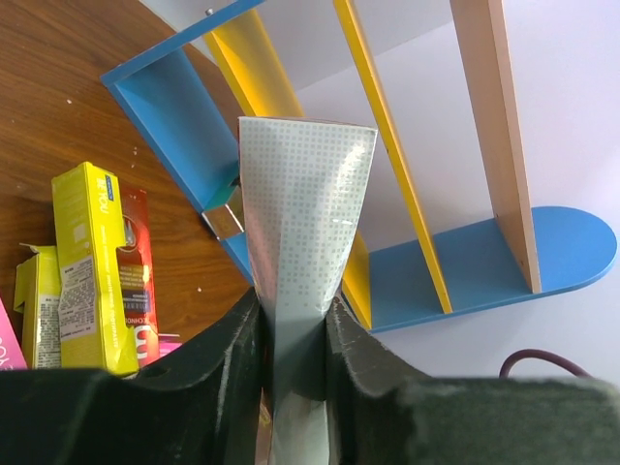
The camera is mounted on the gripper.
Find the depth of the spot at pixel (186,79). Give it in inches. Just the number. 22.0
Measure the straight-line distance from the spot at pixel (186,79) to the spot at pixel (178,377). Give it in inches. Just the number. 22.8
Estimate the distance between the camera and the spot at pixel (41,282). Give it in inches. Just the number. 10.2
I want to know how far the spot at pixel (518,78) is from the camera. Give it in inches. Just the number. 28.7
